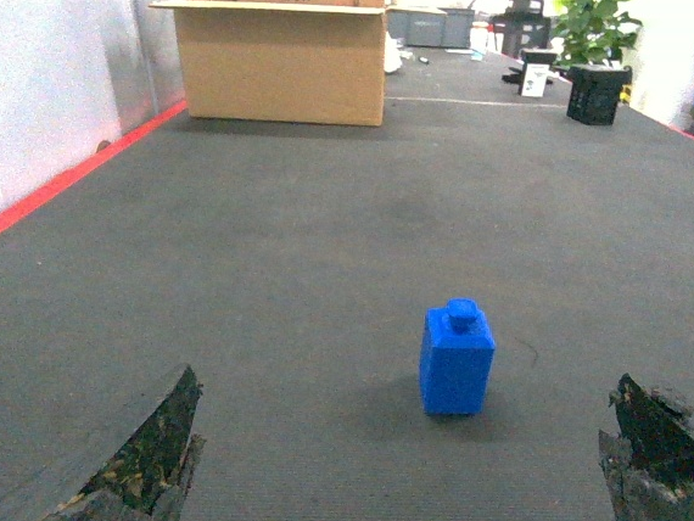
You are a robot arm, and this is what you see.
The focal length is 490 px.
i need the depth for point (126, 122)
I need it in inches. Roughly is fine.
43
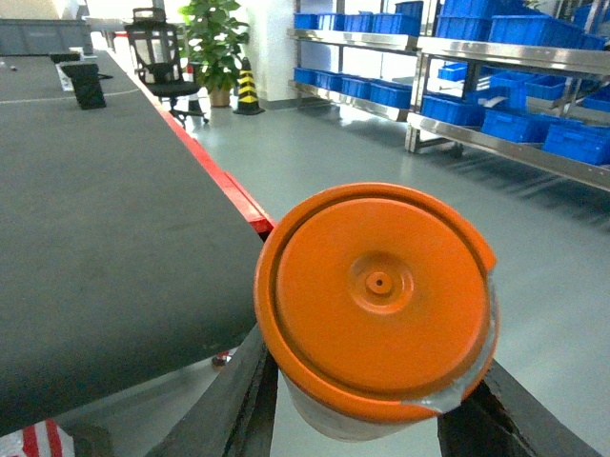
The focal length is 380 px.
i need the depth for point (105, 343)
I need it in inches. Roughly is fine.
16
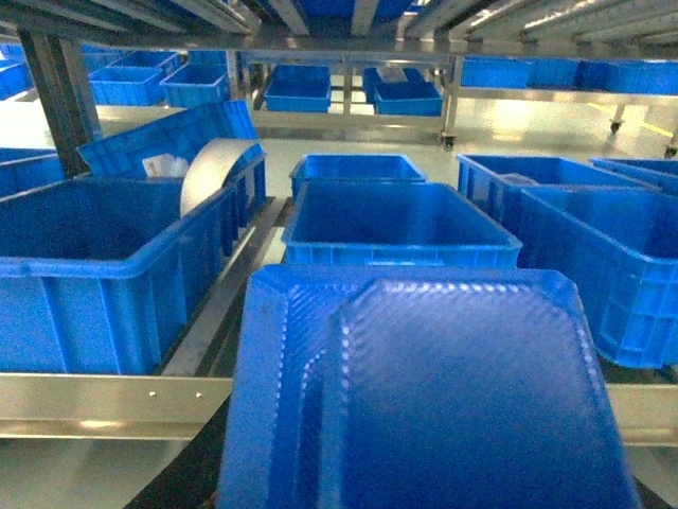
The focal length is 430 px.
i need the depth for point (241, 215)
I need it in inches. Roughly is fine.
42
